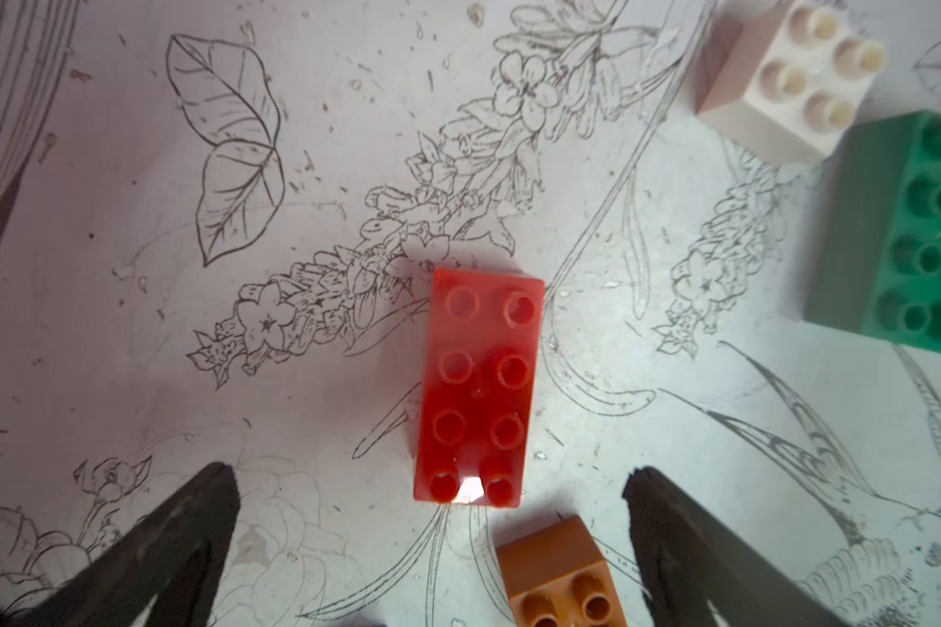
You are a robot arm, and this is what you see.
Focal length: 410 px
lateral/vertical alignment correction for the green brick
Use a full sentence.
To center the green brick on the tool axis, the gripper moves 0.141 meters right and 0.029 meters up.

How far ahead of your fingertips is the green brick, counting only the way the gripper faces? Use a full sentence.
The approach depth from the fingertips to the green brick is about 0.042 meters.

